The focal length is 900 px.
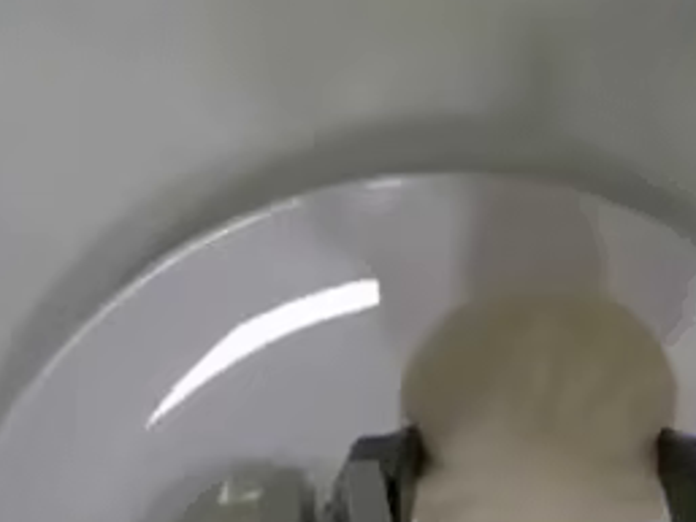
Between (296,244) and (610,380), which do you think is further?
(296,244)

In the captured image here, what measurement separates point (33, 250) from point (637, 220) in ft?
0.639

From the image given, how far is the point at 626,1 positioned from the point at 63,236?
0.204 meters

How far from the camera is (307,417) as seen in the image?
0.297 m

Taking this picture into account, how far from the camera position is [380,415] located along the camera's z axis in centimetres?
29.5

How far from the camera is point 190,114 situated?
306 millimetres

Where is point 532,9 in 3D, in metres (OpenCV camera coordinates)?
(0.063, -0.086, 0.301)

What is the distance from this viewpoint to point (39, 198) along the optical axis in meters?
0.308

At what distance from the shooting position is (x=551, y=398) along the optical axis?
220 millimetres

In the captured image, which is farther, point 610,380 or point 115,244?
point 115,244

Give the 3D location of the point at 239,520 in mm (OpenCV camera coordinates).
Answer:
(-32, 80, 287)

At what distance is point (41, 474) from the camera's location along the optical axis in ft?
0.960

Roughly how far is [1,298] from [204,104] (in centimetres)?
8.9

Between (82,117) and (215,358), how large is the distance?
9.0 cm

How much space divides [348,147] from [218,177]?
0.142ft

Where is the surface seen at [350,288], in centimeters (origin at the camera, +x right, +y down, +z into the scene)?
(0.2, 0.9, 29.4)

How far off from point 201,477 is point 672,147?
192mm

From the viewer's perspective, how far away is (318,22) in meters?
0.304

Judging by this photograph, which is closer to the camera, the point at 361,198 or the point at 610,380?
the point at 610,380

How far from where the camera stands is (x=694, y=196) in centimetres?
29.9

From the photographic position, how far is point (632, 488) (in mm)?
218
